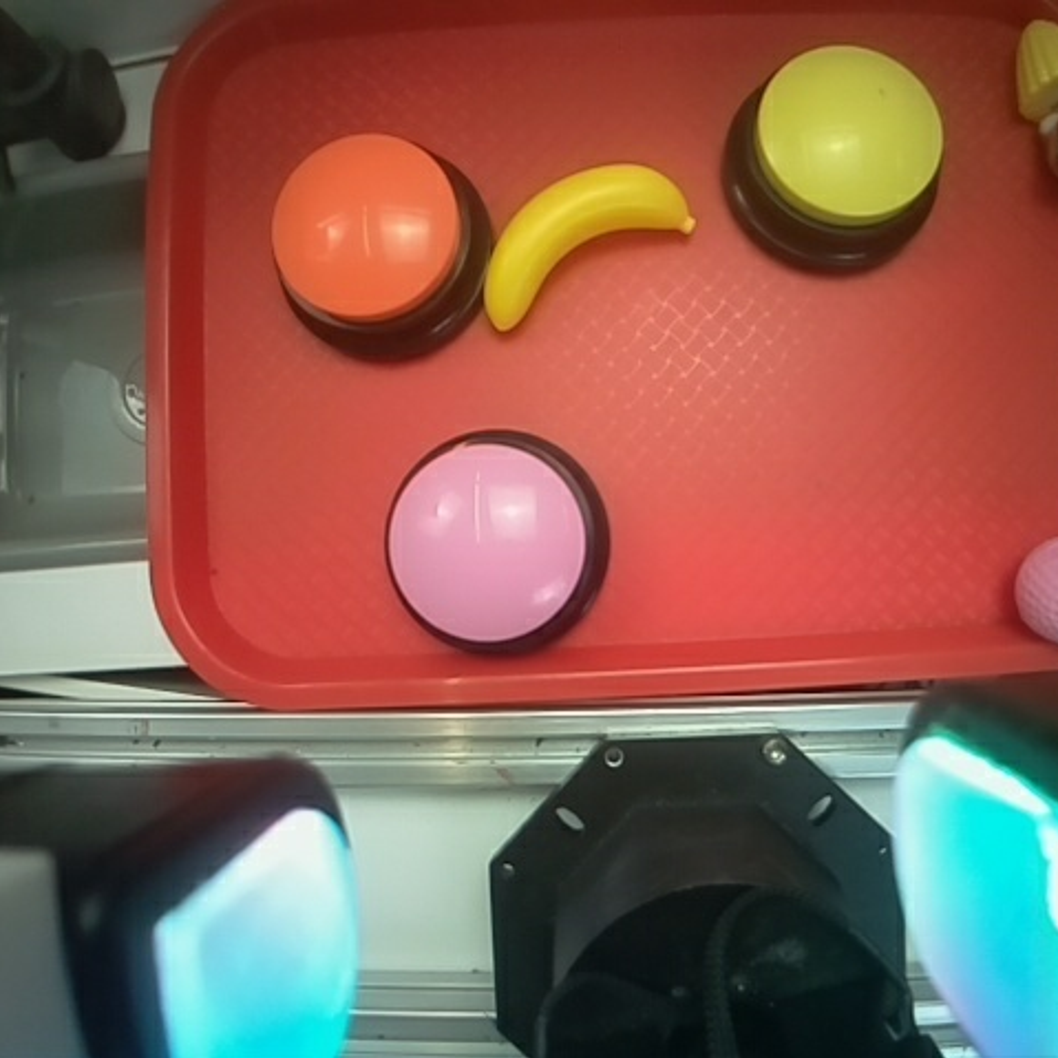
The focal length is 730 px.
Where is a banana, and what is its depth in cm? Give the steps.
Pixel: (573, 228)
Edge pixels: (484, 282), (670, 181)
Size in the image = sqrt((670 - 484)^2 + (282 - 181)^2) = 212 px
True size ≈ 8.1 cm
Depth = focal length * true size / size in the image = 730 * 8.1 / 212 = 27.9 cm
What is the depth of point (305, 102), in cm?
29.1
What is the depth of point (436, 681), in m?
0.275
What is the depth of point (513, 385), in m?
0.288
